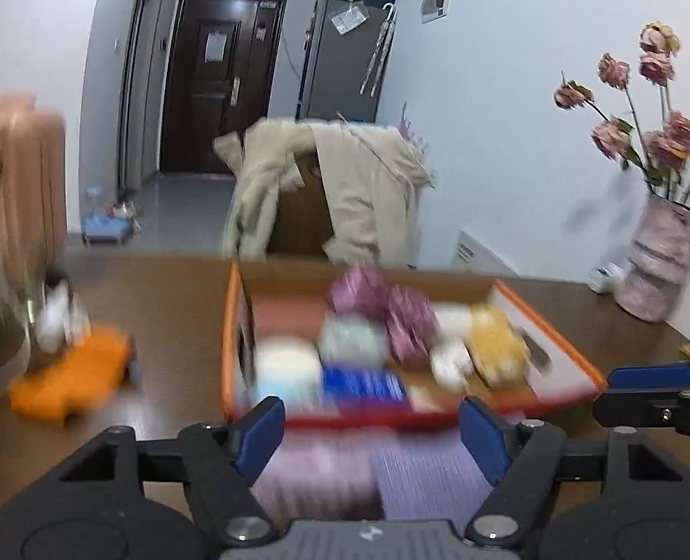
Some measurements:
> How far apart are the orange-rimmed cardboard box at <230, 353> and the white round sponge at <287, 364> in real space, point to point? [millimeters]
75 mm
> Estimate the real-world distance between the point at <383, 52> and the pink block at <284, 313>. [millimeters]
2859 mm
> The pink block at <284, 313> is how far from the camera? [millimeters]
448 mm
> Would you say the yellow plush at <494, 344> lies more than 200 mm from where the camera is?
yes
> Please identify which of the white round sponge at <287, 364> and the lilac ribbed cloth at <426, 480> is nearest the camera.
the lilac ribbed cloth
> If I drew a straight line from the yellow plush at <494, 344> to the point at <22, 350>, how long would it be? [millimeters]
506 mm
